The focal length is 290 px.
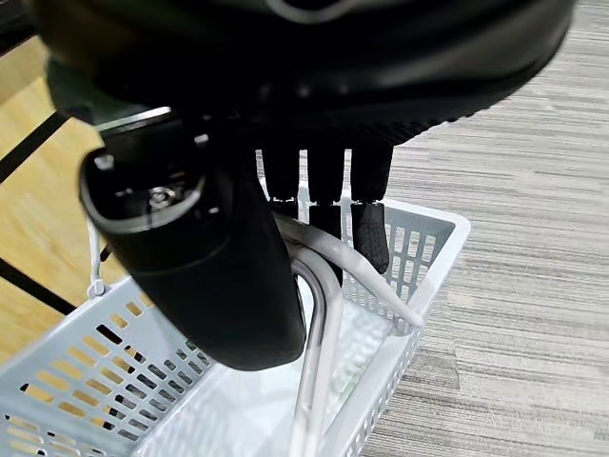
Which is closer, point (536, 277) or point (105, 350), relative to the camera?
point (105, 350)

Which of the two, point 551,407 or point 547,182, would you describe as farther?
point 547,182

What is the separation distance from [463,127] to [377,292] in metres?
1.177

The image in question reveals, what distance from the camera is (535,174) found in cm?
88.8

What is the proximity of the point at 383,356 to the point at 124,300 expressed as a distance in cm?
24.1

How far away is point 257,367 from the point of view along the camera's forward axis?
9.5cm

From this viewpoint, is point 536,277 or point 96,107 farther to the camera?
point 536,277

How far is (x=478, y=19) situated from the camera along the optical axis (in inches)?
1.87

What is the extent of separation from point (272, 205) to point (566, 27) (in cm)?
10.8

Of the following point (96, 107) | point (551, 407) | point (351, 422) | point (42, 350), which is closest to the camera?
point (96, 107)

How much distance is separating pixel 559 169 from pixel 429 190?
41.7 centimetres

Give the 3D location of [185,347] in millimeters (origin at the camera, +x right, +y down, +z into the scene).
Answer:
(-136, 125, 330)

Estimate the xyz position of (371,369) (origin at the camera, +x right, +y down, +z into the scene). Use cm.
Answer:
(4.7, 9.0, 19.7)

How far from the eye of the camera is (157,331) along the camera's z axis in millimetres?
304

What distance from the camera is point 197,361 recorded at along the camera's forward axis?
344 millimetres

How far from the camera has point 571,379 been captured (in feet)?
1.745

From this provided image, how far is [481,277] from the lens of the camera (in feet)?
2.242

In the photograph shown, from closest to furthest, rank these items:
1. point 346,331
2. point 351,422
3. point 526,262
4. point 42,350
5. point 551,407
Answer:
point 351,422 < point 42,350 < point 346,331 < point 551,407 < point 526,262

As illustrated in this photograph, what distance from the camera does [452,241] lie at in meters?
0.247

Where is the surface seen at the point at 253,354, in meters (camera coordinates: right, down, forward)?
(-0.015, 0.036, 0.087)

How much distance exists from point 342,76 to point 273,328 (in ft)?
0.212

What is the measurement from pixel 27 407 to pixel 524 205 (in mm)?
1064

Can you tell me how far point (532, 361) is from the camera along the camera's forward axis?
1.834 feet
